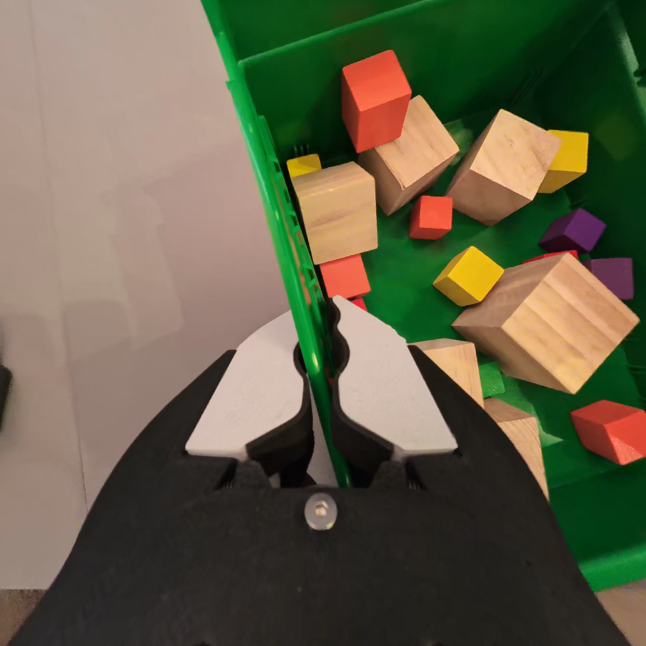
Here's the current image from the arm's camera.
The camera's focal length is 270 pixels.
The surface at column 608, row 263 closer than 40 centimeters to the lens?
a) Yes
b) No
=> a
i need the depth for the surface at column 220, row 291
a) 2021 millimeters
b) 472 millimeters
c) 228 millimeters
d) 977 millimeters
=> c
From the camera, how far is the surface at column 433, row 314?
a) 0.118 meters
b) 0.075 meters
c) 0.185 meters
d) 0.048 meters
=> c
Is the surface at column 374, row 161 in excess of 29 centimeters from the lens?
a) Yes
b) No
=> b
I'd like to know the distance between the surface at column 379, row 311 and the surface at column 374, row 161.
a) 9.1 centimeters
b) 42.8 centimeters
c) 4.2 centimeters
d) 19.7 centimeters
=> a
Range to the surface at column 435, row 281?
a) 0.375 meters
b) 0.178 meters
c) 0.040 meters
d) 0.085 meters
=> b
